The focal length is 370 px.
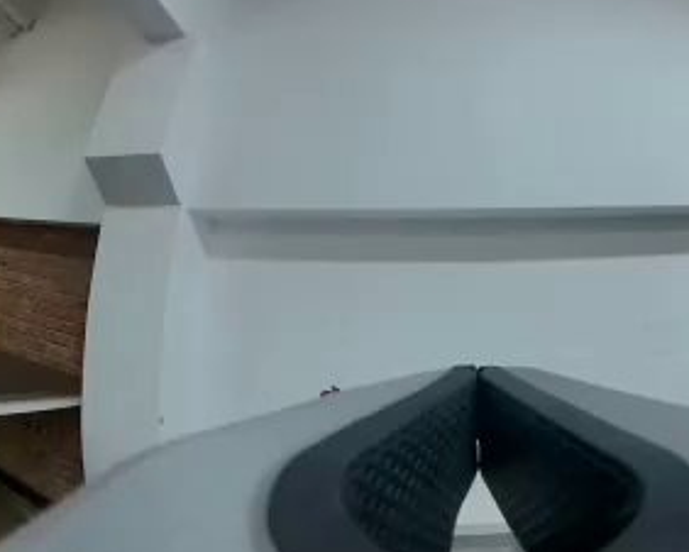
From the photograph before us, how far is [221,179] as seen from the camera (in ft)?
4.65

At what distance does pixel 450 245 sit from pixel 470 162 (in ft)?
1.04

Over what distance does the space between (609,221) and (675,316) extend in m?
0.46

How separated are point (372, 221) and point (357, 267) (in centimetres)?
18.3

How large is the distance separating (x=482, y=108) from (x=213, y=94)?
3.697 feet

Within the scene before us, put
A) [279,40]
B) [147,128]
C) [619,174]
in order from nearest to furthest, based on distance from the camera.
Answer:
[619,174] < [147,128] < [279,40]

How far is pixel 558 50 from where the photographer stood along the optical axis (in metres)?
1.11

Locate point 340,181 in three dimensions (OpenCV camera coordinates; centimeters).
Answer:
(-2.1, -32.2, 127.9)

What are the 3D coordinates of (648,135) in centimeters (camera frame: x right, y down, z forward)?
(110.2, -48.9, 97.1)

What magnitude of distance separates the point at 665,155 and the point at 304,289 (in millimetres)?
1465

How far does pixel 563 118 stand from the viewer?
107.8cm

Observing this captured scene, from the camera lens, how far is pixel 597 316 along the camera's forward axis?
3.694 feet

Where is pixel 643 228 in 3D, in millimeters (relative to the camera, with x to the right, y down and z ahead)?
(1128, -136, 1094)

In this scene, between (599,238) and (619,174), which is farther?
(599,238)

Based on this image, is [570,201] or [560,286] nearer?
[570,201]

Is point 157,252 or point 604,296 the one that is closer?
point 604,296

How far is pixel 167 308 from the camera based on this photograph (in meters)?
1.38

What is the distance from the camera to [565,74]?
1.09 meters

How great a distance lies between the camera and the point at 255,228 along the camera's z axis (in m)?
1.54

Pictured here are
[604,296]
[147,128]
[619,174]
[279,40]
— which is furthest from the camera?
[279,40]

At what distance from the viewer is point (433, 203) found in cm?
117.8

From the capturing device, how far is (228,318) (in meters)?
1.52

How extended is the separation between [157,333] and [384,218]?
91.5 centimetres
